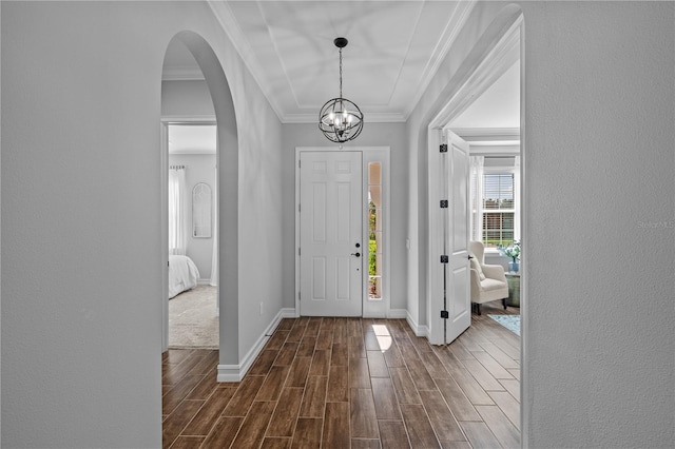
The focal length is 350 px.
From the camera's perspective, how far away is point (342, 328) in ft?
13.6

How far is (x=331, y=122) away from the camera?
116 inches

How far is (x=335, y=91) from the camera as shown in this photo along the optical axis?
384 cm

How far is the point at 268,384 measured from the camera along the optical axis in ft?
8.93

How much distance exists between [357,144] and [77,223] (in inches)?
148

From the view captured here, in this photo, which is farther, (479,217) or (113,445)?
(479,217)

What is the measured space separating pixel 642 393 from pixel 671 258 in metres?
0.39

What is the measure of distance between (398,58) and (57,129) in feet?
8.88

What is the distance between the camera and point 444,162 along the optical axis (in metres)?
3.66

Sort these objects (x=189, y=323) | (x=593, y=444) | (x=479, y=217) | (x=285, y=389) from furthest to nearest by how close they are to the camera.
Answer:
(x=479, y=217) > (x=189, y=323) > (x=285, y=389) > (x=593, y=444)

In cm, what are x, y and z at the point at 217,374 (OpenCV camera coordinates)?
(-96, 121, 280)

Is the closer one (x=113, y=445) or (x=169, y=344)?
(x=113, y=445)

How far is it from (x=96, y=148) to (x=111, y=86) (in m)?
0.25

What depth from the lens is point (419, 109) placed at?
3822 millimetres

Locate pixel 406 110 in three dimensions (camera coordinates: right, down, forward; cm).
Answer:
(85, -142, 430)

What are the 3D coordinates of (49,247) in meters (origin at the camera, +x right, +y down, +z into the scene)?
(-0.86, 0.07, 1.04)

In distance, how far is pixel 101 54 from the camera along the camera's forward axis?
1241 millimetres

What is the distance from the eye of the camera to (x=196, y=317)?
15.1 feet

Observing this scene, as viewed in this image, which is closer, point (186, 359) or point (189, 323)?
point (186, 359)

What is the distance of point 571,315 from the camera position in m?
1.26

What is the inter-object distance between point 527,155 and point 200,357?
312cm

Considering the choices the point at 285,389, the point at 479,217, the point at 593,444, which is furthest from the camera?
the point at 479,217

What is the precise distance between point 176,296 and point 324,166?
3.52m
